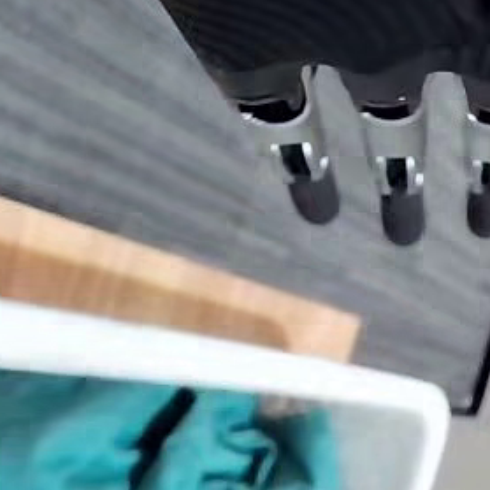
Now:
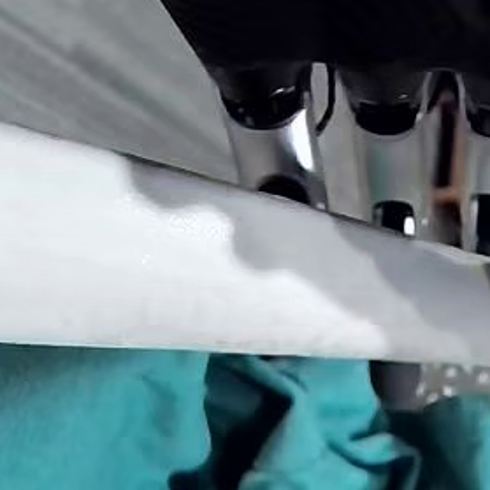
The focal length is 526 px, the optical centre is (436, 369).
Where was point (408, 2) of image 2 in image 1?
on the gripper
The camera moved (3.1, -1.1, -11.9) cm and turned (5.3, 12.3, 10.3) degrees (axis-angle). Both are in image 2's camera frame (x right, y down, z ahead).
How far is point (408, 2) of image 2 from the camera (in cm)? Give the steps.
Match in image 1: it moves with the camera, so can't triangulate
Depth ≈ 6.3 cm
